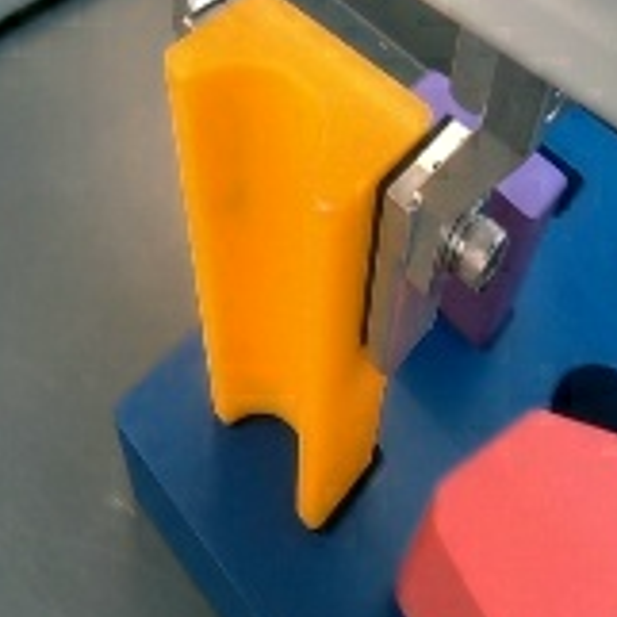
camera to the point at (319, 139) distance pls
I need it in centimetres. Round it.
11 cm.
Which sits in front relative to the camera, the point at (116, 78) or the point at (392, 615)?
The point at (392, 615).
If I'm looking through this camera, how far away is the point at (59, 24)? I need it in centimetres. Round it.
37 cm.
How far is the point at (327, 331) from where the picture was taken? I need it in centimetres. Round it.
13 cm.
For this image, determine the depth of the point at (442, 411). I need it in centimetres. Round it.
20 cm.
Please tell me the depth of the point at (59, 55) as seen from the camera. I need it in centimetres. Round it.
35 cm.
